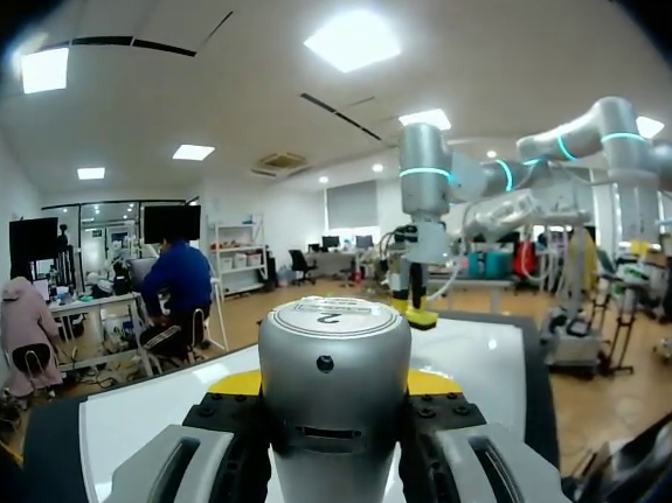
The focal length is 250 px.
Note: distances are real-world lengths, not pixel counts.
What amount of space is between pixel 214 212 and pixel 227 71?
11.477 feet

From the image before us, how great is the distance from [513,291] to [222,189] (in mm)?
6101

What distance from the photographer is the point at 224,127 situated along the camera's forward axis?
278.0 cm

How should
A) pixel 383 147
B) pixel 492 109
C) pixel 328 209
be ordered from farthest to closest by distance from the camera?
pixel 328 209
pixel 383 147
pixel 492 109

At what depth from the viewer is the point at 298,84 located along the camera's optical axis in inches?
82.29

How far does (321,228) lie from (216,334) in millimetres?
4311

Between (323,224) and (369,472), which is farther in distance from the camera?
(323,224)

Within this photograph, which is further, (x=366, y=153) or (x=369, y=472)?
(x=366, y=153)

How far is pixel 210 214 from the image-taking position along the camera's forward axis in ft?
15.272

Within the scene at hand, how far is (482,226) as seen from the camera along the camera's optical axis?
4.819 feet

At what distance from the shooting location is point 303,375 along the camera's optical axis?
0.210ft

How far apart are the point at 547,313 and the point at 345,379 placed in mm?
2599

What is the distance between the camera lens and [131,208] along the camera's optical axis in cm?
424.3

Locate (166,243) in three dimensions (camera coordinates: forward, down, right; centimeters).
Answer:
(153.7, -7.9, -126.3)

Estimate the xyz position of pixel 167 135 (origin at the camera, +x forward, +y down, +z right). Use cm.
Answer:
(256.8, -164.0, -231.8)

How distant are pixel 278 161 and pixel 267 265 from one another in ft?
7.409

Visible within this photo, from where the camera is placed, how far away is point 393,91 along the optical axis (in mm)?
2264

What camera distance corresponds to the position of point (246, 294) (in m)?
4.807

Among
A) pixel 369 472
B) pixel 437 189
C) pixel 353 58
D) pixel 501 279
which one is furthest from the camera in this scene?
pixel 353 58

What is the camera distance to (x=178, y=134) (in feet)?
8.598

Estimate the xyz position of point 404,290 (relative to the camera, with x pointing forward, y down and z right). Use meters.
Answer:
(0.473, 0.076, 0.136)

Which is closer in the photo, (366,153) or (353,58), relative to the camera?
(353,58)

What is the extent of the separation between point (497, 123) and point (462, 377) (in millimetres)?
3736
